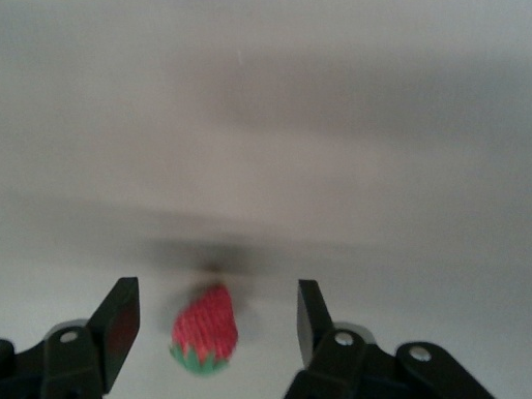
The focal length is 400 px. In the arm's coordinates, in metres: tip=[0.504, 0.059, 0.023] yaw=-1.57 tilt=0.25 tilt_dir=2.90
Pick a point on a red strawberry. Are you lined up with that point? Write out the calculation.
Red strawberry: pixel (204, 329)
Where the gripper would land: (226, 258)
Error right in the picture ≈ -0.009 m
Error up in the picture ≈ -0.026 m
Picture right, in the arm's axes = (cos(yaw), sin(yaw)) = (cos(-1.57), sin(-1.57)) = (0.001, -1.000)
Picture up, in the arm's axes = (-sin(yaw), cos(yaw)) = (1.000, 0.001)
Move = error right × picture right + error up × picture up = -0.009 × (0.001, -1.000) + (-0.026) × (1.000, 0.001) = (-0.026, 0.009) m
New position = tip + move = (0.504, 0.059) + (-0.026, 0.009) = (0.478, 0.068) m
Length of the move = √((-0.026)² + 0.009²) = 0.028 m
Lined up (within 0.02 m)? 0.028 ≥ 0.02, so no
